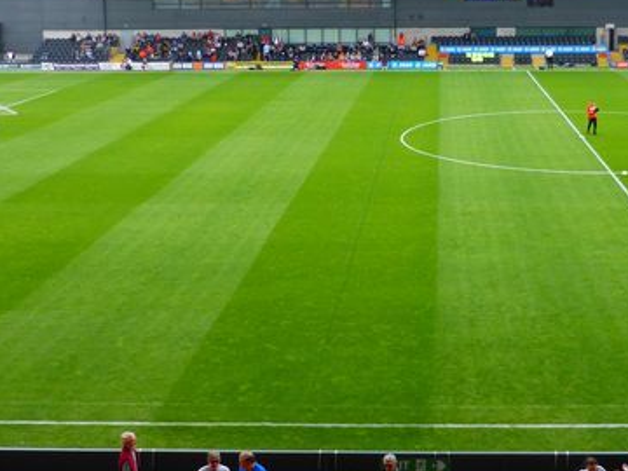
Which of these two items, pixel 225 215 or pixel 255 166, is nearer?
pixel 225 215

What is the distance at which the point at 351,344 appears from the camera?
23.0 metres

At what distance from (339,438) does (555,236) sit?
541 inches

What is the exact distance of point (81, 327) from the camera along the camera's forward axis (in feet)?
80.7

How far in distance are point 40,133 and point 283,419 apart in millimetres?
34801

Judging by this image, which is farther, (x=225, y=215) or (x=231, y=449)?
(x=225, y=215)

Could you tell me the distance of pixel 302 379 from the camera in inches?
840

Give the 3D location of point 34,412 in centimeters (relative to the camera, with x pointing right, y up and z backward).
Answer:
(-520, -328, -2052)

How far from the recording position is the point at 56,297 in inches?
1049

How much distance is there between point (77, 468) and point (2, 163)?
28.2 metres

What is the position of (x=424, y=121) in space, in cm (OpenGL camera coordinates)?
(558, 576, -5234)

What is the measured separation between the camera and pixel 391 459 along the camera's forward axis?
567 inches

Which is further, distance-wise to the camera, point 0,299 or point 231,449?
point 0,299

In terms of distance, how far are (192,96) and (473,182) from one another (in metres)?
30.0

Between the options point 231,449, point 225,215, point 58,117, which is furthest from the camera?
point 58,117

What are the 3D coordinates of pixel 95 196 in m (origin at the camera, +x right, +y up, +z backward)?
(-7.53, 1.40, -37.21)

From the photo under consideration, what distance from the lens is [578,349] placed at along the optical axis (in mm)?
22144

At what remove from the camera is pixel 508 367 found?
21456 mm

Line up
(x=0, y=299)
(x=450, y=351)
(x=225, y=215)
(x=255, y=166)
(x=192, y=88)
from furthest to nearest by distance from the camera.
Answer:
(x=192, y=88)
(x=255, y=166)
(x=225, y=215)
(x=0, y=299)
(x=450, y=351)

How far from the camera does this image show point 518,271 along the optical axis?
27.3 metres

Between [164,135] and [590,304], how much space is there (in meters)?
29.1

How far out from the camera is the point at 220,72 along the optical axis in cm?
7875

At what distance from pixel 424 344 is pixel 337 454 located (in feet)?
20.6
